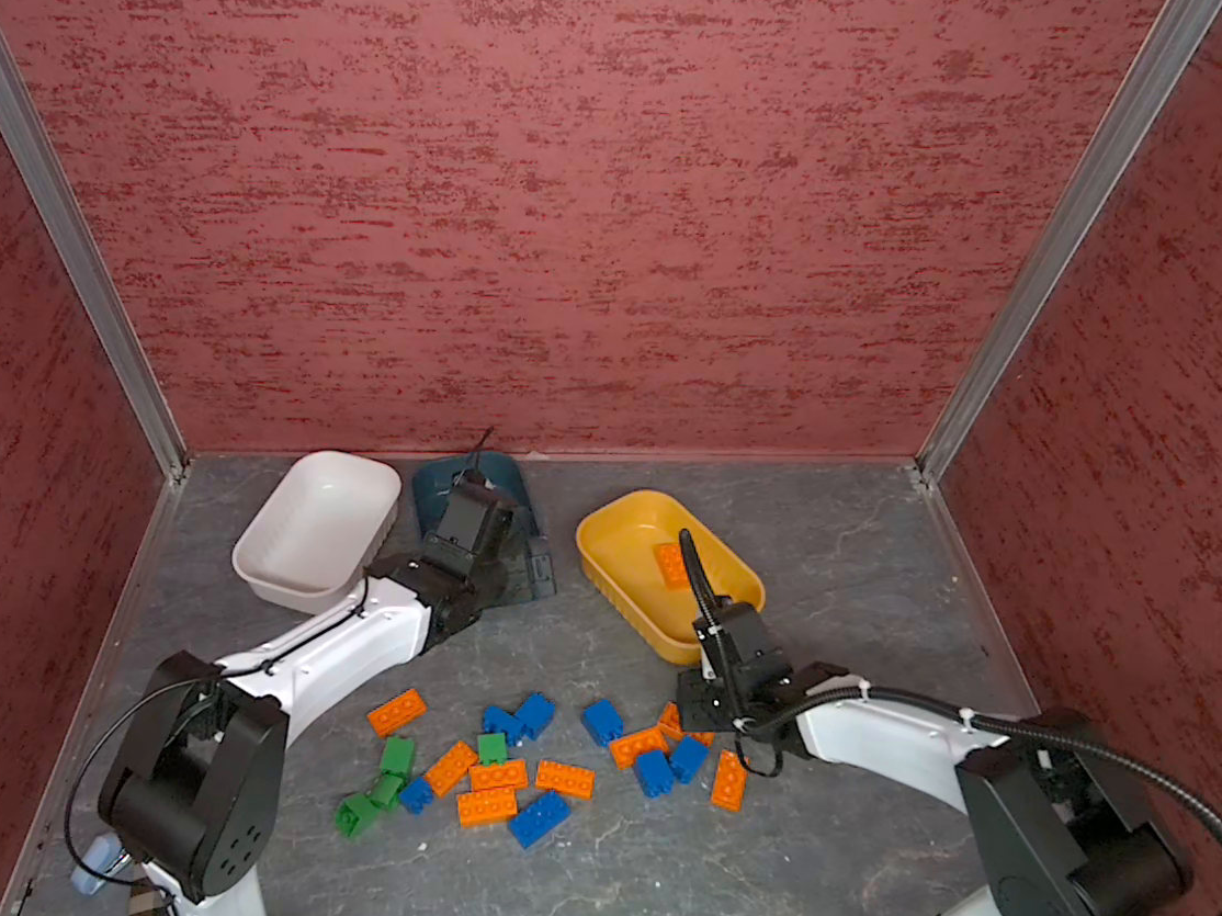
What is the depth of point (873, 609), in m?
1.067
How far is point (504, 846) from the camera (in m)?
0.871
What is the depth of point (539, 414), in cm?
121.5
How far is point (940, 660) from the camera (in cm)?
101.7
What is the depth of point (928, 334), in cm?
109.2
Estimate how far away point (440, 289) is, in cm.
103.6
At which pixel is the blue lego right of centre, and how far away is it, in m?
(602, 717), 0.974 m
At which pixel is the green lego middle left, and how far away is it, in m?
(381, 794), 0.891 m
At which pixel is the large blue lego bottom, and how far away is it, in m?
(532, 826), 0.866 m
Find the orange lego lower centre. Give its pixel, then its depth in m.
(474, 811), 0.873 m
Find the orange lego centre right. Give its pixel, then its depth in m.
(578, 783), 0.902 m
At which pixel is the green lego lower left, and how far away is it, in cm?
(354, 812), 86.3 cm
